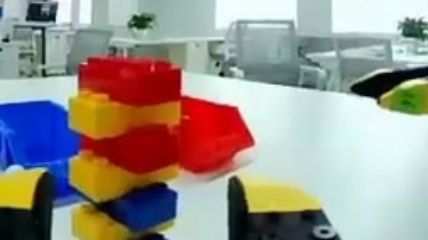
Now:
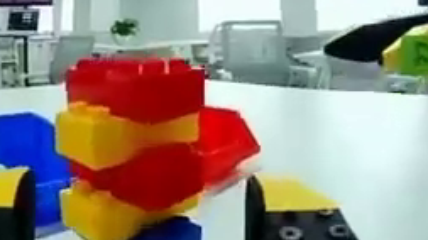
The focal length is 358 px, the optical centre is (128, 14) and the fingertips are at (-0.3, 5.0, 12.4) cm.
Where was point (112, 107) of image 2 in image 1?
[111, 94]
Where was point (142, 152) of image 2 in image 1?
[132, 127]
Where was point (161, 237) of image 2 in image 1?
[144, 196]
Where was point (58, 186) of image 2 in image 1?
[69, 164]
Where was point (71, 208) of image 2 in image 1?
[78, 169]
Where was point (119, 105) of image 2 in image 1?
[116, 93]
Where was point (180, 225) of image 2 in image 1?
[160, 189]
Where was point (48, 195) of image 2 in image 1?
[59, 170]
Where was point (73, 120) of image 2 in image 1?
[81, 102]
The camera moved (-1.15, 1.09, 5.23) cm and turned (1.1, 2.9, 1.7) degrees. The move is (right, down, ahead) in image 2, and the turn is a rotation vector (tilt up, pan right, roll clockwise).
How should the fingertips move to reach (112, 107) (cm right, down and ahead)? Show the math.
Same point in image 1: (111, 94)
Lens distortion: small
Without the rotation = (111, 94) rotated by (-1.1, -2.9, -1.7) degrees = (95, 102)
Shift in x = 95 - 112 = -17 px
Pixels from centre = 95 - 128 = -33 px
Depth = (focal length × move right - pixels from centre × move ahead) / shift = (358 × (-1.15) - (-33) × 5.23) / (-17) = (-411.7 - (-172.59)) / (-17) = -239.11 / (-17) = 14.1 cm
Right of the camera = (x - centre x) × depth / focal length = (112 - 128) × 14.1 / 358 = -0.6 cm
Down from the camera = (y - centre y) × depth / focal length = (107 - 14) × 14.1 / 358 = 3.7 cm
Offset = (right, down, depth) - fingertips = (-0.6, 3.7, 14.1) - (-0.3, 5.0, 12.4) = (-0.3, -1.3, 1.7) cm
If I closed now, would that point be between the fingertips? no
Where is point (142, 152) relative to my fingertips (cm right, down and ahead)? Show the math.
Same point in image 1: (132, 127)
Lens distortion: small
Without the rotation = (132, 127) rotated by (-1.1, -2.9, -1.7) degrees = (117, 135)
Shift in x = 117 - 142 = -25 px
Pixels from centre = 117 - 128 = -11 px
Depth = (focal length × move right - pixels from centre × move ahead) / shift = (358 × (-1.15) - (-11) × 5.23) / (-25) = (-411.7 - (-57.53)) / (-25) = -354.17 / (-25) = 14.2 cm
Right of the camera ≈ 0.6 cm
Down from the camera ≈ 5.8 cm
Offset = (right, down, depth) - fingertips = (0.6, 5.8, 14.2) - (-0.3, 5.0, 12.4) = (0.9, 0.8, 1.8) cm
If I closed now, would that point be between the fingertips? no
